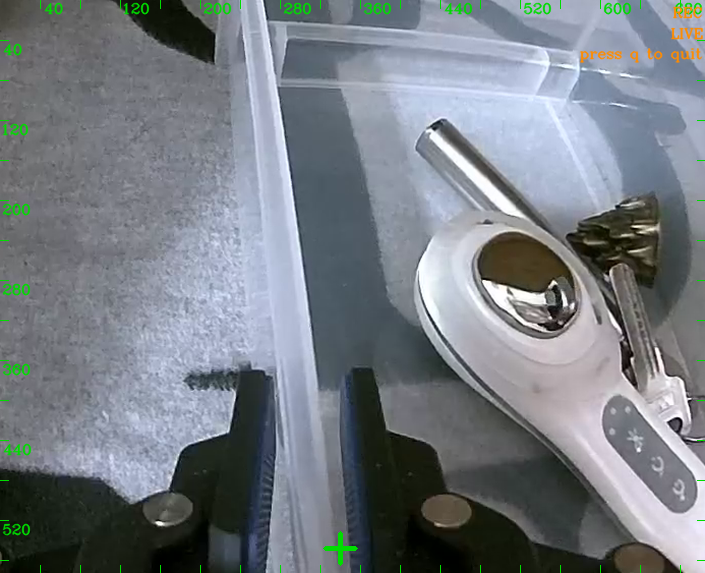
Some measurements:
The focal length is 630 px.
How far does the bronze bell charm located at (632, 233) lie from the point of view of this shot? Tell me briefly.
Its depth is about 18.9 centimeters.
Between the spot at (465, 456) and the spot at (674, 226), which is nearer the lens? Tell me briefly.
Going with the spot at (465, 456).
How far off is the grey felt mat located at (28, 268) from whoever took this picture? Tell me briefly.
Roughly 16.4 centimeters.
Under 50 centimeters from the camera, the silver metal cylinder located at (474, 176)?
Yes
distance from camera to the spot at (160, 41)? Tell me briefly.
The spot at (160, 41) sits about 22.3 centimeters away.
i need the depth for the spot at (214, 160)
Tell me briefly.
The spot at (214, 160) sits about 19.8 centimeters away.
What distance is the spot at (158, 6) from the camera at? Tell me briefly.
Somewhere near 23.3 centimeters.
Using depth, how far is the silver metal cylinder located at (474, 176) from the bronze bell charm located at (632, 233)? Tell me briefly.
approx 5.6 centimeters
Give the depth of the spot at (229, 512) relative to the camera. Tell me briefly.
It's roughly 7.9 centimeters from the lens.
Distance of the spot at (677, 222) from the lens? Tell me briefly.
Roughly 19.6 centimeters from the viewpoint.
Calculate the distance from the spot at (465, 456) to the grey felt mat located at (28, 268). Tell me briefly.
~13.4 centimeters
